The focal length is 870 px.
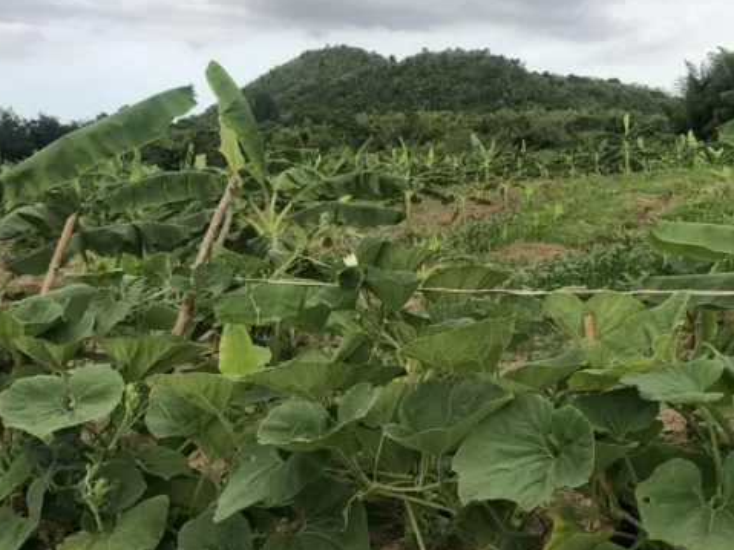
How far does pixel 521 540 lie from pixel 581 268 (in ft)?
16.4

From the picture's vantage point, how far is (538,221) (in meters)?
9.24

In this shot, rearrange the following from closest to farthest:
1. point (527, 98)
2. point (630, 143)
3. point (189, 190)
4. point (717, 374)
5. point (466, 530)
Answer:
point (717, 374) < point (466, 530) < point (189, 190) < point (630, 143) < point (527, 98)

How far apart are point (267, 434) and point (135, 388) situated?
0.73 m

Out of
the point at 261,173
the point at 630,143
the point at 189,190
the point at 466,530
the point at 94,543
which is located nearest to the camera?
the point at 466,530

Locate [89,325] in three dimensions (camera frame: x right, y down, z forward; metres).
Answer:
(-0.64, 0.11, 2.07)

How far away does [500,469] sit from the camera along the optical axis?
112cm

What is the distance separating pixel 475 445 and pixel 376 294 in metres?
0.48

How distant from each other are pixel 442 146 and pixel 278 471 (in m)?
23.8

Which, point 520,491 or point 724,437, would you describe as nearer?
point 520,491

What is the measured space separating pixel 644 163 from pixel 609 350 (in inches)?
610

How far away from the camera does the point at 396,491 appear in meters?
1.38

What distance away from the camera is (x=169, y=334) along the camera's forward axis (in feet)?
6.63

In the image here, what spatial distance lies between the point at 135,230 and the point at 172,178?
0.98 m

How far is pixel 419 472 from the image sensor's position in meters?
1.43

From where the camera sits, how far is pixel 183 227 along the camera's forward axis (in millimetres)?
4469

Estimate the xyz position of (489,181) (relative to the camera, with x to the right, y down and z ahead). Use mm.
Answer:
(1809, -1378, 12671)

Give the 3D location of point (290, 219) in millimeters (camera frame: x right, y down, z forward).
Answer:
(-423, -310, 4863)

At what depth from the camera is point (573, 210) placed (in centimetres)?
1014

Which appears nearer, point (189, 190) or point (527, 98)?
point (189, 190)

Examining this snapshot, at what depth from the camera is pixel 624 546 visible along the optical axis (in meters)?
1.23

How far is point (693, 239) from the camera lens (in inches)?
104

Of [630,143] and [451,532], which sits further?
[630,143]
